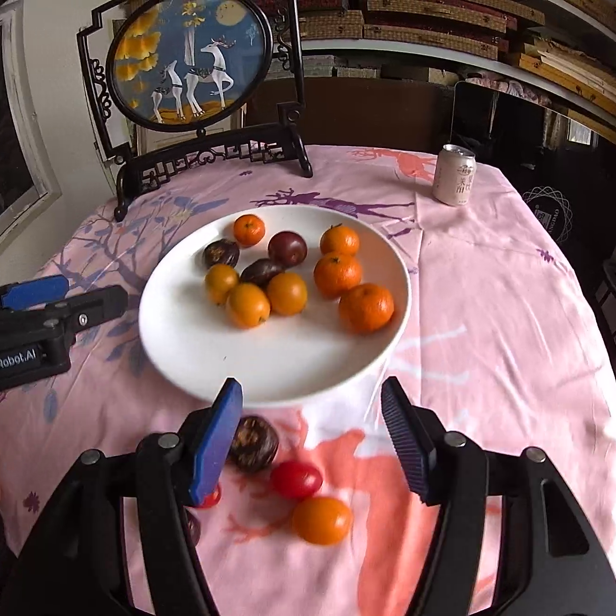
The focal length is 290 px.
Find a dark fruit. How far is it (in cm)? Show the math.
Position in the image: (287, 249)
Edge pixels: (271, 238), (304, 259)
Size in pixels = √((304 - 271)² + (259 - 238)²) = 39 px
Physical size ≈ 4.1 cm
Depth = focal length · physical size / size in pixels = 290 · 4.1 / 39 = 30.5 cm
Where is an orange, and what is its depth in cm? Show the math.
Position in the image: (337, 272)
Edge pixels: (316, 286), (356, 260)
Size in pixels = √((356 - 316)² + (286 - 260)²) = 48 px
Physical size ≈ 4.3 cm
Depth = focal length · physical size / size in pixels = 290 · 4.3 / 48 = 26.0 cm
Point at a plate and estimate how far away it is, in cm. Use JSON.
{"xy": [289, 360], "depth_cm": 23.7}
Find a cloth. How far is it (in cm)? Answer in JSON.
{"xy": [500, 347], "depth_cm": 23.2}
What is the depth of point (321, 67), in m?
0.901
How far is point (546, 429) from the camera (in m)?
0.172
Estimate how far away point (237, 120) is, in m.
1.045
